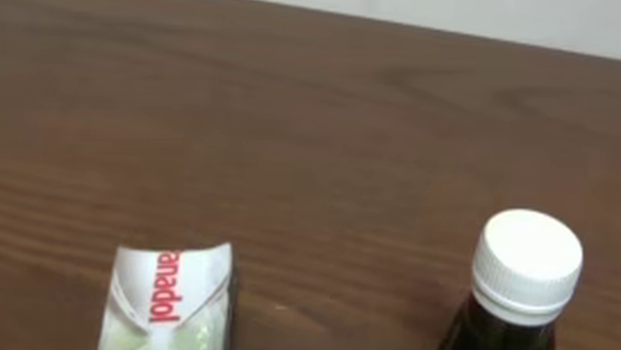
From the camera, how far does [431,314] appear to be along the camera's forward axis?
34.8 centimetres

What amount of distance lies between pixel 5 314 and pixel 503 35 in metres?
0.448

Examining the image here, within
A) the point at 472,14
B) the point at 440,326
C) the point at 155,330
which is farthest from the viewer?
the point at 472,14

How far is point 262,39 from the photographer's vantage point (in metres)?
0.578

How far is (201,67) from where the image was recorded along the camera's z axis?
0.533 m

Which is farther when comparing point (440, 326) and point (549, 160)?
point (549, 160)

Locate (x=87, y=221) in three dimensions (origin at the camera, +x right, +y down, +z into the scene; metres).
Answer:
(-0.113, 0.023, 0.382)

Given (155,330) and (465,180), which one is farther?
(465,180)

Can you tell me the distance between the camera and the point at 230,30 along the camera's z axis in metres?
0.590

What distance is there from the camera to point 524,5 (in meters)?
0.596

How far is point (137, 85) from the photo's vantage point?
502mm

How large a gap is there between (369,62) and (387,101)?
6.1 centimetres

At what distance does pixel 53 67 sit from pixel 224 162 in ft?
0.536

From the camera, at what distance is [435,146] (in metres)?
0.471

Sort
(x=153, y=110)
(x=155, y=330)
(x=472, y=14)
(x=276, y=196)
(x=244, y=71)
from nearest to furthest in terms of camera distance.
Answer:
(x=155, y=330), (x=276, y=196), (x=153, y=110), (x=244, y=71), (x=472, y=14)

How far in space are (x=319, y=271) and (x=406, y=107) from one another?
0.600 ft

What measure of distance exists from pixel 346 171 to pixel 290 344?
138 mm

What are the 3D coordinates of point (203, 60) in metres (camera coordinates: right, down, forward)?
(-0.078, -0.085, 0.543)

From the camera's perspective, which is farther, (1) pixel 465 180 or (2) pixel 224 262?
(1) pixel 465 180

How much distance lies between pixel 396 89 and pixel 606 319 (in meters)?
0.232

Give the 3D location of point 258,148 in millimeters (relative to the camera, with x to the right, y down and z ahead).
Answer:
(-31, -17, 451)

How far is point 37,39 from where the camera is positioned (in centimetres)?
54.8

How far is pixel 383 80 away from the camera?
1.773 feet
